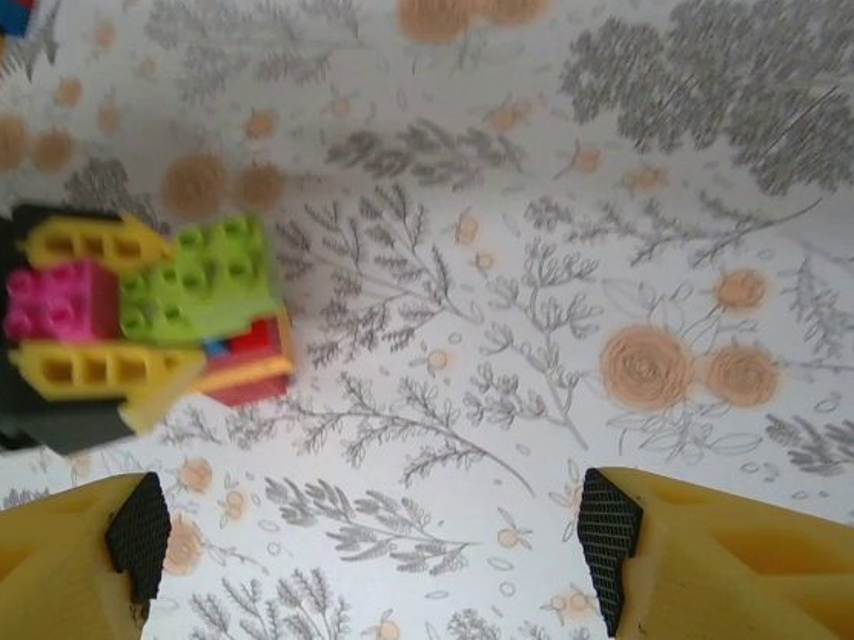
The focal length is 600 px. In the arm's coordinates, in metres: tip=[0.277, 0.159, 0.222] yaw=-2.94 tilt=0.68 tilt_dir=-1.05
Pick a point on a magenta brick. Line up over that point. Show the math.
Magenta brick: pixel (66, 301)
Going straight down, the gripper lands at: (475, 425)
Offset right in the picture ≈ -0.125 m
Offset up in the picture ≈ 0.048 m
Picture right, in the arm's axes = (cos(yaw), sin(yaw)) = (cos(-2.94), sin(-2.94)) = (-0.980, -0.200)
Picture up, in the arm's axes = (-sin(yaw), cos(yaw)) = (0.200, -0.980)
Move = offset right × picture right + offset up × picture up = -0.125 × (-0.980, -0.200) + 0.048 × (0.200, -0.980) = (0.132, -0.022) m
Target = tip + move = (0.277, 0.159) + (0.132, -0.022) = (0.409, 0.137) m
Distance to move = √(0.132² + (-0.022)²) = 0.134 m
Lined up already (within 0.02 m)? 0.134 ≥ 0.02, so no
